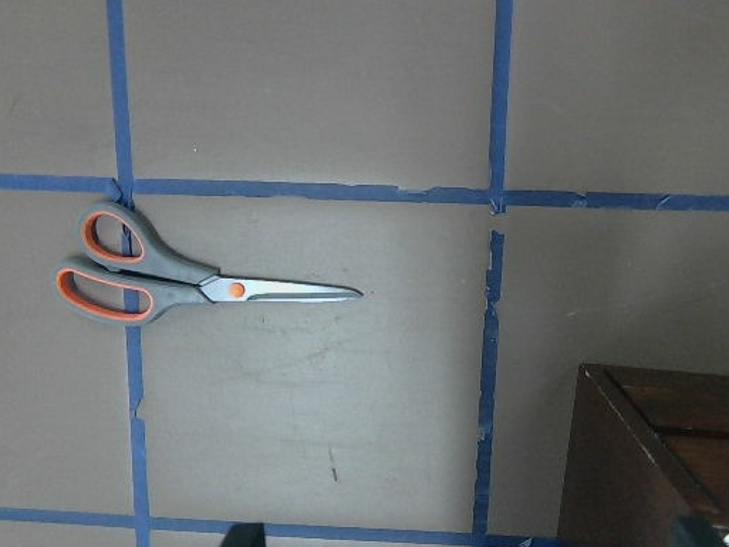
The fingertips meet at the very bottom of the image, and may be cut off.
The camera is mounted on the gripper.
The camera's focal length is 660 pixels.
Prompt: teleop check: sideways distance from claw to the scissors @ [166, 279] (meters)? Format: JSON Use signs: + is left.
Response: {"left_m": 0.176}

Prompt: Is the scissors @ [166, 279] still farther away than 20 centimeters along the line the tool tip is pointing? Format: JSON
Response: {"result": true}

